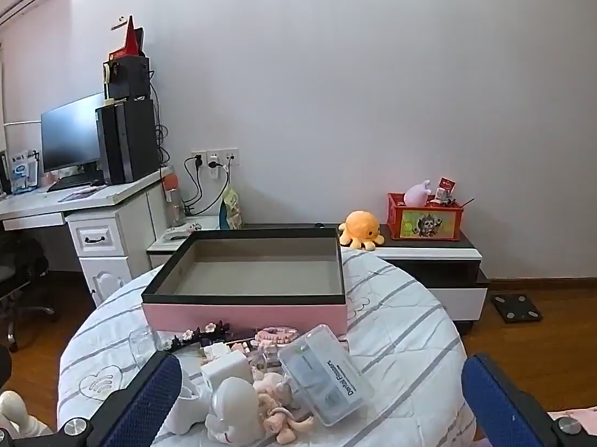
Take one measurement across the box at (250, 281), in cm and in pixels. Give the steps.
Real size ~ 30.4 cm
Edge pixels: (151, 281), (343, 281)
Apparent size = 343 - 151 = 192 px
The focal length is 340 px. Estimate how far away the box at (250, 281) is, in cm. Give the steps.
Depth = focal length * real size / apparent size = 340 * 30.4 / 192 = 53.8 cm
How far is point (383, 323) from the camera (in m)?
0.445
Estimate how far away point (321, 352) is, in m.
0.311
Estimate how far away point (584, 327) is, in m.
1.413
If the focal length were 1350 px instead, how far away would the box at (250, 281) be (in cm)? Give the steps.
Depth = focal length * real size / apparent size = 1350 * 30.4 / 192 = 213.8 cm
